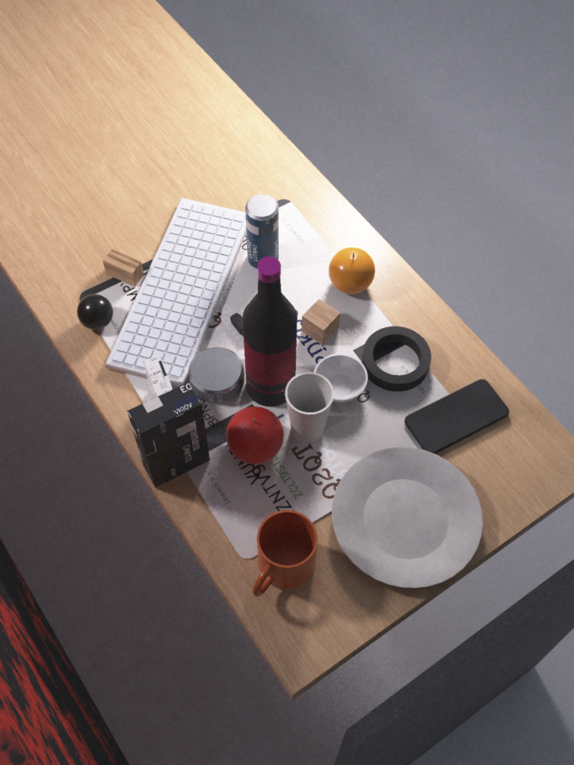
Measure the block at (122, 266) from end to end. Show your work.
Real size ≈ 6.7 cm
Opposite edges: (104, 258), (142, 276)
Size in the image = √((142 - 104)² + (276 - 258)²) = 42 px
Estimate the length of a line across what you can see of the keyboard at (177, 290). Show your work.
Real size ≈ 13.2 cm
Opposite edges: (144, 277), (216, 306)
Size in the image = √((216 - 144)² + (306 - 277)²) = 78 px
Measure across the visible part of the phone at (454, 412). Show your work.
Real size ≈ 7.2 cm
Opposite edges: (446, 395), (466, 436)
Size in the image = √((466 - 446)² + (436 - 395)²) = 46 px
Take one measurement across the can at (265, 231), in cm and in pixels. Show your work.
Real size ≈ 5.1 cm
Opposite edges: (246, 231), (278, 231)
Size in the image = 278 - 246 = 32 px
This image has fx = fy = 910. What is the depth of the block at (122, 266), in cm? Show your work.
Depth = focal length · real size / size in the image = 910 · 6.7 / 42 = 145.2 cm
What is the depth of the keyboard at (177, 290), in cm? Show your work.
Depth = focal length · real size / size in the image = 910 · 13.2 / 78 = 154.0 cm
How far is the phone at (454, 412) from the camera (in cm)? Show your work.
Depth = focal length · real size / size in the image = 910 · 7.2 / 46 = 142.4 cm
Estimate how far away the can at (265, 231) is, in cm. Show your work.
Depth = focal length · real size / size in the image = 910 · 5.1 / 32 = 145.0 cm
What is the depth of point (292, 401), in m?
1.339
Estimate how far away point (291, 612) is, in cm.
124.4
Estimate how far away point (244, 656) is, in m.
2.019
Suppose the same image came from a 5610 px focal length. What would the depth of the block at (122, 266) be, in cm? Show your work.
Depth = focal length · real size / size in the image = 5610 · 6.7 / 42 = 894.9 cm
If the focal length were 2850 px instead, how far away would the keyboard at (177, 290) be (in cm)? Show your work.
Depth = focal length · real size / size in the image = 2850 · 13.2 / 78 = 482.3 cm
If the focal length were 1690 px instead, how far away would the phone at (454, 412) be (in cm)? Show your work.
Depth = focal length · real size / size in the image = 1690 · 7.2 / 46 = 264.5 cm
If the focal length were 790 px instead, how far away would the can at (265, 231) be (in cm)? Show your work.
Depth = focal length · real size / size in the image = 790 · 5.1 / 32 = 125.9 cm
